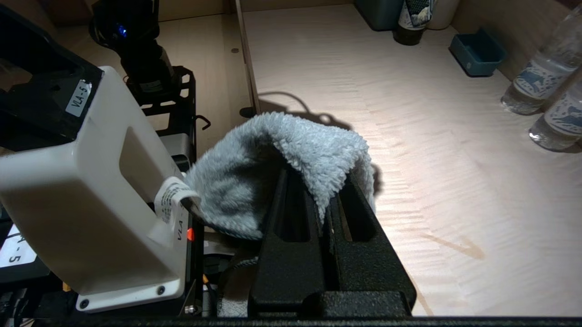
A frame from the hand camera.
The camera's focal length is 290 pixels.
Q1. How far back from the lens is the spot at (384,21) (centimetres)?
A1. 70.8 cm

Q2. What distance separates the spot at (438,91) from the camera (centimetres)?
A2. 61.1 cm

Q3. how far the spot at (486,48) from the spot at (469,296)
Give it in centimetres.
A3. 55.4 cm

